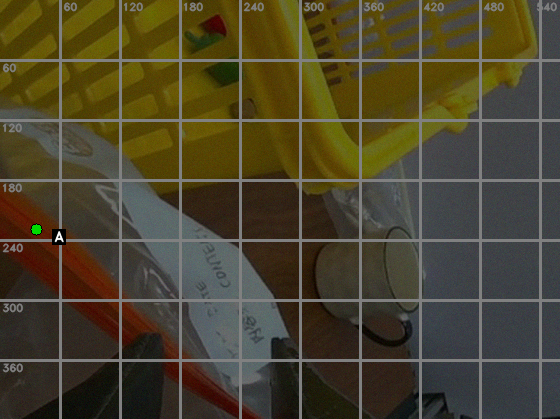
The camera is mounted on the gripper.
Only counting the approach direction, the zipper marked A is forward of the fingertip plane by 37 millimeters.
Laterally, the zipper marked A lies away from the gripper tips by 54 millimeters left.
